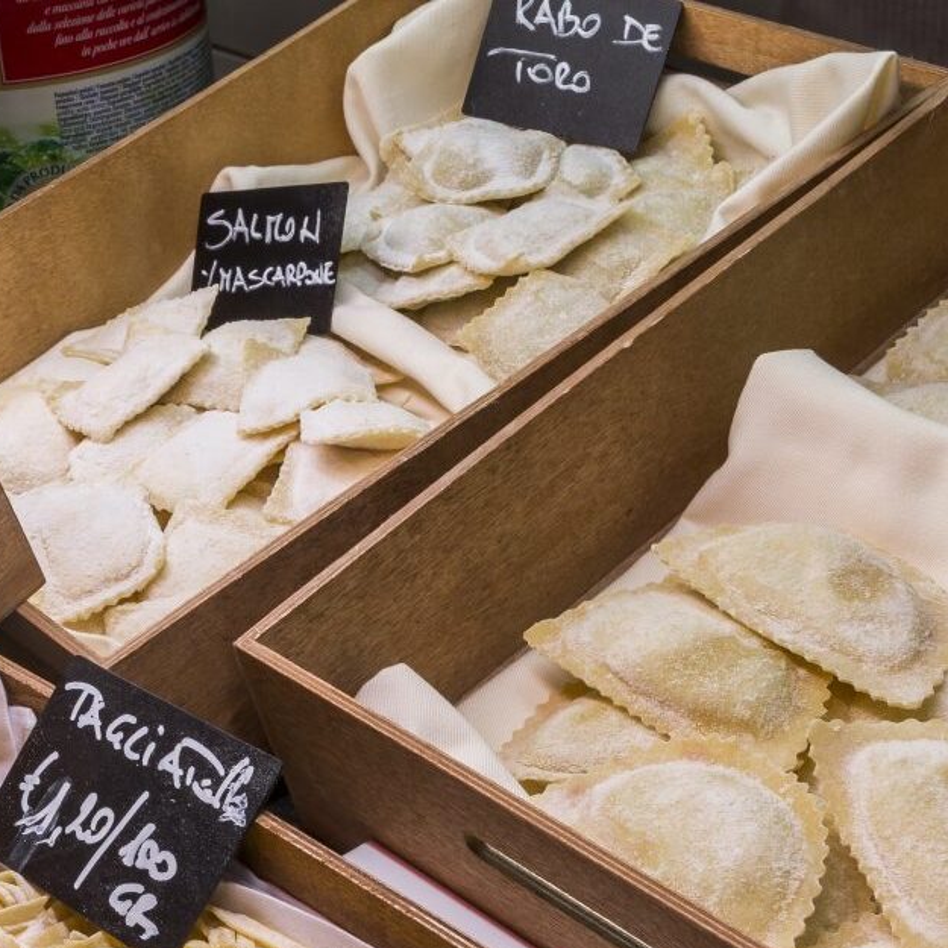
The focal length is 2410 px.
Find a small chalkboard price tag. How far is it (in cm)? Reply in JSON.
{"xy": [126, 809], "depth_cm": 63.6}
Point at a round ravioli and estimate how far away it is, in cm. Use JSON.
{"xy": [684, 669], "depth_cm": 69.5}
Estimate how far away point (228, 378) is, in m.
0.859
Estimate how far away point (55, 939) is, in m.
0.642
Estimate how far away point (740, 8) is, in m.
0.945
